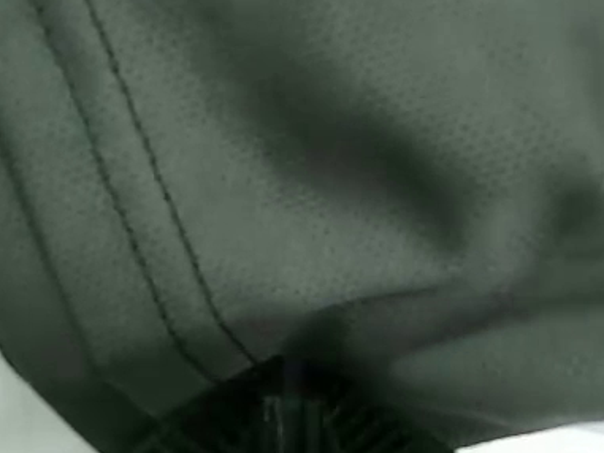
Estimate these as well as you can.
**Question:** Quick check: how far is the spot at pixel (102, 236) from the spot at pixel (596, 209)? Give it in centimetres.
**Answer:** Just about 7.2 cm.

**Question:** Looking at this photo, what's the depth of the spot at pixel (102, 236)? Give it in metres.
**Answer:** The depth is 0.109 m.

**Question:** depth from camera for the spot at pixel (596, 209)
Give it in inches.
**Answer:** Estimated at 4.0 in.

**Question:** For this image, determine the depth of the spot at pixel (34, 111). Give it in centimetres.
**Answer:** Looks like 10.6 cm.

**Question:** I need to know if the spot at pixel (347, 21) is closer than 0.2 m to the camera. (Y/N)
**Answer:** Y

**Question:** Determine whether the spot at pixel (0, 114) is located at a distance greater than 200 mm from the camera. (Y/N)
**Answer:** N

